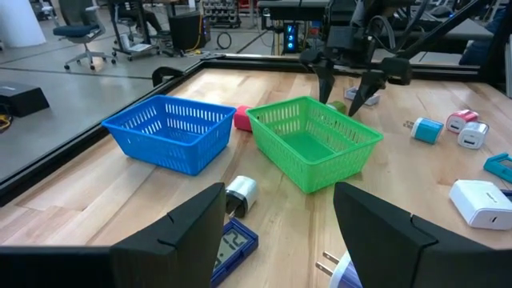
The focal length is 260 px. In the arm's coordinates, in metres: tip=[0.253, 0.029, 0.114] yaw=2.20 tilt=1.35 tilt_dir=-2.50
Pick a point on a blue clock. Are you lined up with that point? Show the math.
Blue clock: at (238, 240)
Where the gripper would land, going straight down: below the picture
Error right in the picture: about -0.032 m
Error up in the picture: about 0.069 m
Picture right, in the arm's axes = (cos(yaw), sin(yaw)) = (cos(2.20), sin(2.20)) = (-0.589, 0.808)
Picture up, in the arm's axes = (-sin(yaw), cos(yaw)) = (-0.808, -0.589)
Move = error right * picture right + error up * picture up = -0.032 * (-0.589, 0.808) + 0.069 * (-0.808, -0.589) = (-0.037, -0.066) m
Target = tip + move = (0.253, 0.029) + (-0.037, -0.066) = (0.216, -0.037) m
Distance to move = sqrt((-0.037)^2 + (-0.066)^2) = 0.076 m
Lined up (within 0.02 m)? 0.076 >= 0.02, so no
